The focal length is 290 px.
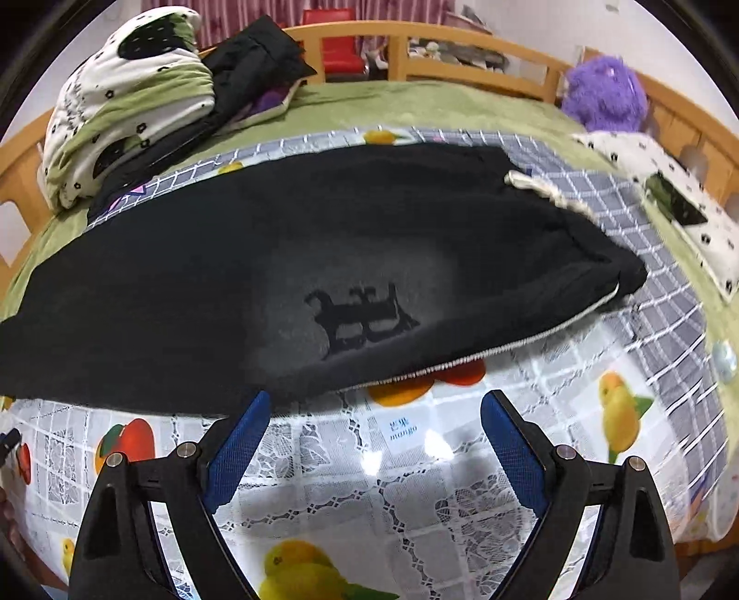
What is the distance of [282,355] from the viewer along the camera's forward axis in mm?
170

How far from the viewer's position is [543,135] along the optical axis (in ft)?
1.73

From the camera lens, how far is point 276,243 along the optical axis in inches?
8.16

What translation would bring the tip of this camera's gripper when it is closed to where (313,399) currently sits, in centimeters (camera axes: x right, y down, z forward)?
(-4.0, 1.8, 4.4)

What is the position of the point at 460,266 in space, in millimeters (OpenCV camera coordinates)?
(64, -37, 206)

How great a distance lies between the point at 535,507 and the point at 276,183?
0.36 m

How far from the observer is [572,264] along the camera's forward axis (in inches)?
7.42

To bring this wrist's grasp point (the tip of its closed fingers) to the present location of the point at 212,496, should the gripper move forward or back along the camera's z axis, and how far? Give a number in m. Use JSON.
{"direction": "back", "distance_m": 0.070}

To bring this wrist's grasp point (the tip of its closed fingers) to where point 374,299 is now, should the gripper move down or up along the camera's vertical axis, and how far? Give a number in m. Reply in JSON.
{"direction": "up", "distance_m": 0.047}

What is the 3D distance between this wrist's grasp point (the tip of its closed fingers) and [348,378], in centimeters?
3.4

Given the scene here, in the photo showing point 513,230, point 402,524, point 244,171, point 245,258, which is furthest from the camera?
point 244,171

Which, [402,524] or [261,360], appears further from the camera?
[261,360]

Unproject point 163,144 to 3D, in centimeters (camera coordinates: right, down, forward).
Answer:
(-43.9, -35.3, 38.8)

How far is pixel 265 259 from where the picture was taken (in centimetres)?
20.1

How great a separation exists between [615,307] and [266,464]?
32.7cm

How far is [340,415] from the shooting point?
6.55 inches

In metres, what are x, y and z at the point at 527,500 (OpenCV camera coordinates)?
(0.047, 0.057, 0.065)

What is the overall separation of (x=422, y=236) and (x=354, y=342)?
100 mm

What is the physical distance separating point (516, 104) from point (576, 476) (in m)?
1.10

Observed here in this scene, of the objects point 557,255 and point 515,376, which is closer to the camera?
point 515,376

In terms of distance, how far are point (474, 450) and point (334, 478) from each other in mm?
84

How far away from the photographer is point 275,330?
0.580ft

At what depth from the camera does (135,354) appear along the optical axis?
165 millimetres

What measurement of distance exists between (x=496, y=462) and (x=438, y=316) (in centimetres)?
10.3

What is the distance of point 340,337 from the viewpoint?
0.18m

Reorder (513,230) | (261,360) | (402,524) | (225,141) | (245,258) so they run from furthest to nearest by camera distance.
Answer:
(225,141) > (513,230) > (245,258) > (261,360) > (402,524)

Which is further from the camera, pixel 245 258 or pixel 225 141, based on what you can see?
pixel 225 141
